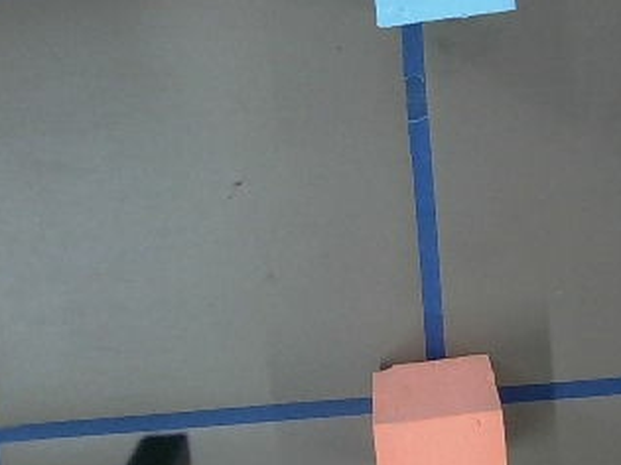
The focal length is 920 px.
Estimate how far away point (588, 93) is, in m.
0.450
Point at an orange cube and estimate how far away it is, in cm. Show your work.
Position in the image: (438, 410)
Edge pixels: (377, 451), (503, 437)
Apparent size = √((503 − 377)² + (451 − 437)²) = 127 px
Actual size ≈ 5.9 cm
Depth = focal length × actual size ÷ apparent size = 920 × 5.9 ÷ 127 = 42.7 cm
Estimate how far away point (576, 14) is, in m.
0.440
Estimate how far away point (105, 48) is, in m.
0.442
